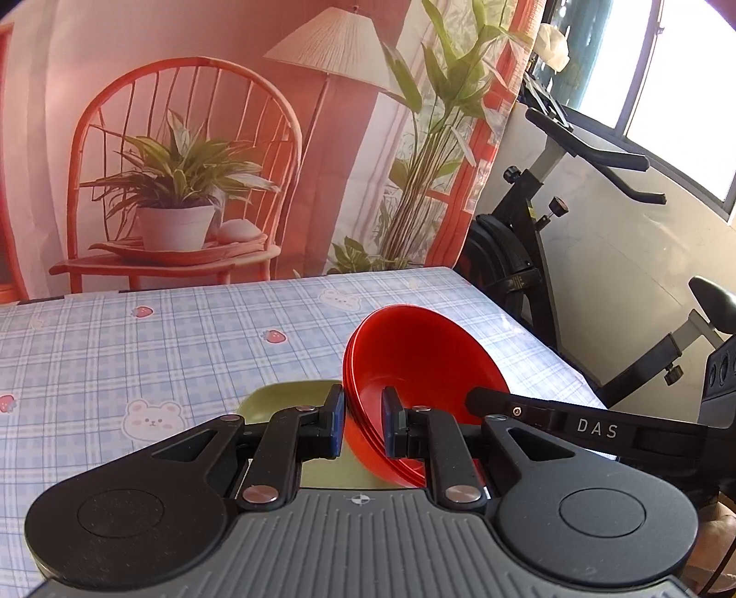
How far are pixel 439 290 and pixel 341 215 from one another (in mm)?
258

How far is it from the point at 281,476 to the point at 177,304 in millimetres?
426

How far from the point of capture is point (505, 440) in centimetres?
7.8

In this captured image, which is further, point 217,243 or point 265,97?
point 217,243

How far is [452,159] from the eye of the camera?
0.727 m

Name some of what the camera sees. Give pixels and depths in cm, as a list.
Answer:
- plates [281, 398]: 30.6 cm
- red bowls [414, 364]: 22.0 cm

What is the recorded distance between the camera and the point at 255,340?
16.17 inches

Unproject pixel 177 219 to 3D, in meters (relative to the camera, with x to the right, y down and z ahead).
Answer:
(-0.312, -0.156, 0.513)

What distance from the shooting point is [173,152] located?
439mm

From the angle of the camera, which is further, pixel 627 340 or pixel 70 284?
pixel 627 340

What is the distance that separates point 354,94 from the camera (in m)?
0.522

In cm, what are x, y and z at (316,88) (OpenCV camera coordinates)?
(-7.4, -37.0, 48.3)

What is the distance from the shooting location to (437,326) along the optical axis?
215 millimetres

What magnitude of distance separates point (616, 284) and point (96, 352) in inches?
49.87

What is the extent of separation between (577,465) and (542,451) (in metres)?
0.014

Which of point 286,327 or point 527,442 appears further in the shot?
point 286,327

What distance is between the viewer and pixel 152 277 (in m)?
0.553

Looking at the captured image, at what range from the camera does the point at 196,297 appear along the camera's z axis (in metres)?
0.443
